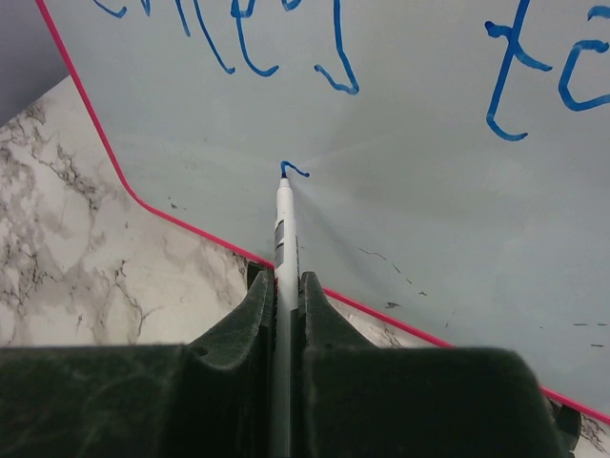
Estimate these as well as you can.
Question: Could you estimate how far point (36, 260) is from the camera?
Answer: 32.4 cm.

Question: Point (267, 196) and point (490, 294): which is further from the camera?
Answer: Point (267, 196).

Question: Estimate the distance that separates point (490, 294) and point (36, 260).
Answer: 35.7 cm.

Question: How do point (282, 352) and point (366, 295) compare, which is closer to the camera?
Answer: Point (282, 352).

Question: Checking: how far is point (436, 192) from my camera right now?
Answer: 14.9 cm.

Question: does point (444, 134) sit further than 30 cm away from the lens
Answer: No.

Question: Could you tell me how far apart point (436, 192) and point (282, 352) really are?
Answer: 8.8 cm.

